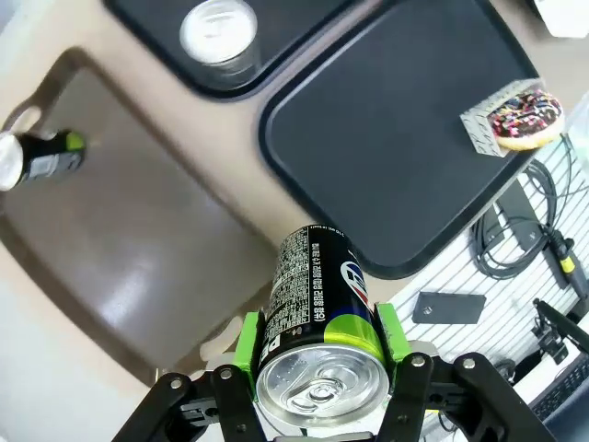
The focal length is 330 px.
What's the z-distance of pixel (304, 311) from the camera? approx. 131 mm
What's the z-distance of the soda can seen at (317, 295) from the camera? approx. 140 mm
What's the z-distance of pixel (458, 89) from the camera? approx. 336 mm
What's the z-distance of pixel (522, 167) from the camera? approx. 355 mm
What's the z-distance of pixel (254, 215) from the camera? approx. 370 mm
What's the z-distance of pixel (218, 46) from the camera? approx. 213 mm
